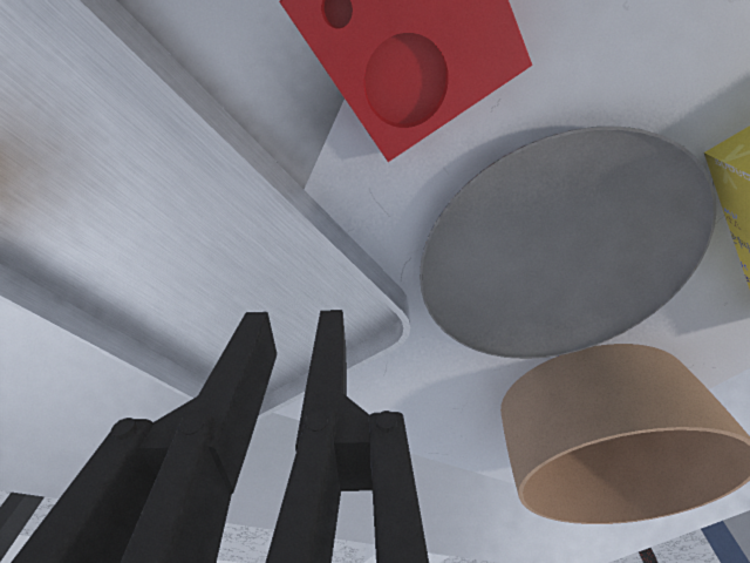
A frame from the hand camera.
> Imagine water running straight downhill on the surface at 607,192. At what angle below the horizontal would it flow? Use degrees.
0
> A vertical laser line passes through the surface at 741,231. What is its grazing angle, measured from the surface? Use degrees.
0
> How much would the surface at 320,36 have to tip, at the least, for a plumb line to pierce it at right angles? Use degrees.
0
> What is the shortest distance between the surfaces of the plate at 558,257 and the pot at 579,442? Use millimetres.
12
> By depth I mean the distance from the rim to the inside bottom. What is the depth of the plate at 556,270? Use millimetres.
8
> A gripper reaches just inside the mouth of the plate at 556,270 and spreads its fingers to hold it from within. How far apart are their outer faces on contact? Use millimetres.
130
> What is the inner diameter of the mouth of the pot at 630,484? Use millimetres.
124
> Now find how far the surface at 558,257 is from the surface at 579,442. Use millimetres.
98
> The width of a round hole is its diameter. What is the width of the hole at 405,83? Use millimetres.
29
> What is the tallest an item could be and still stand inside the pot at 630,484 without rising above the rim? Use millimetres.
54
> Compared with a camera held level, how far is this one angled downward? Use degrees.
52
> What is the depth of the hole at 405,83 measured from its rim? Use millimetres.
6
